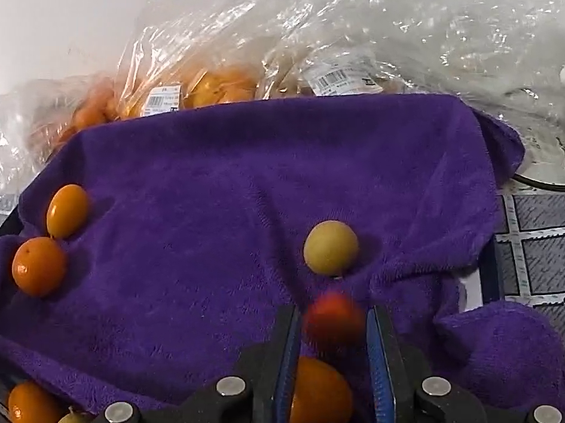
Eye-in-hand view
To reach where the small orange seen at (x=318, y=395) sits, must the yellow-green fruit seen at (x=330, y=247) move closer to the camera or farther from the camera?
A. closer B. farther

A

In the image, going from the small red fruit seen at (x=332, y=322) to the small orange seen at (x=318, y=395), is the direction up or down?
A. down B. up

A

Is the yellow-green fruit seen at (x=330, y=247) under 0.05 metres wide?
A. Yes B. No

A

